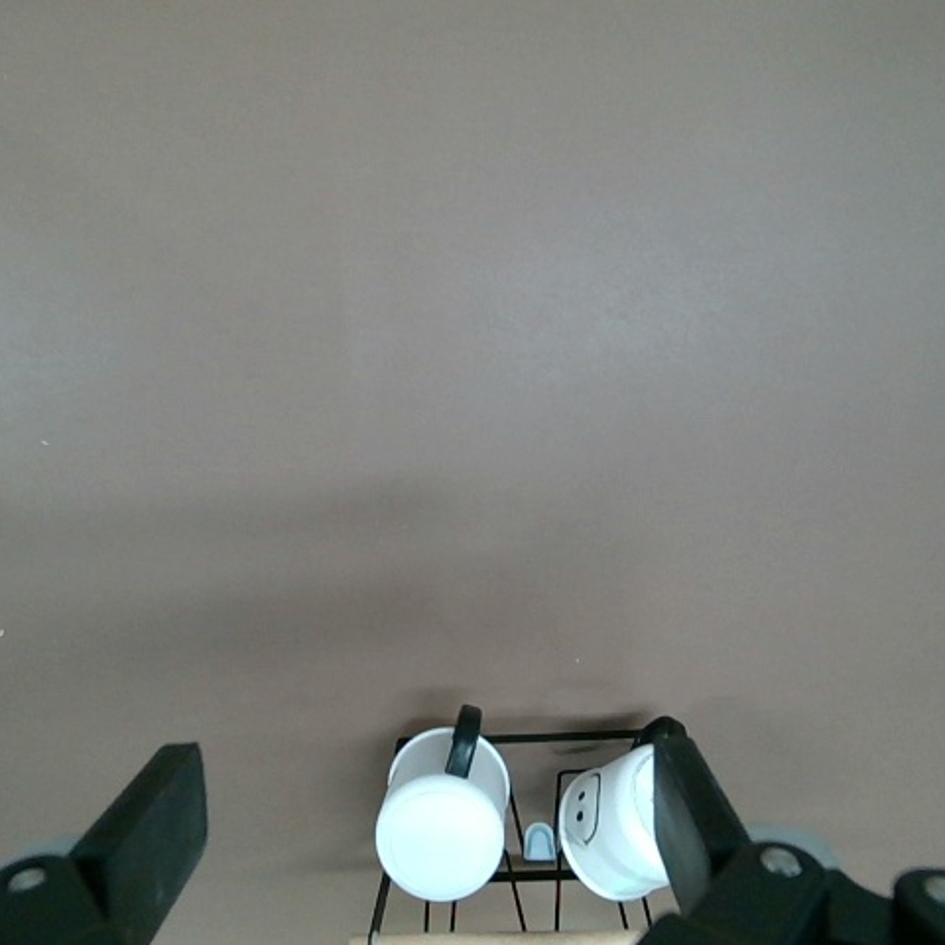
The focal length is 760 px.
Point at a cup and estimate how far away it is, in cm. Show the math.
Position in the image: (443, 812)
Opposite edges: (433, 901), (451, 727)
Apparent size = √((451 - 433)² + (901 - 727)²) = 175 px
Physical size ≈ 12.1 cm
Distance from the camera = focal length × physical size / apparent size = 760 × 12.1 / 175 = 52.5 cm
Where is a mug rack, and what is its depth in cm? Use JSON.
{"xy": [636, 916], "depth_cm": 60.8}
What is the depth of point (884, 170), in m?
0.588
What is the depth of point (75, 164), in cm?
60.0
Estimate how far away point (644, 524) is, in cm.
62.8
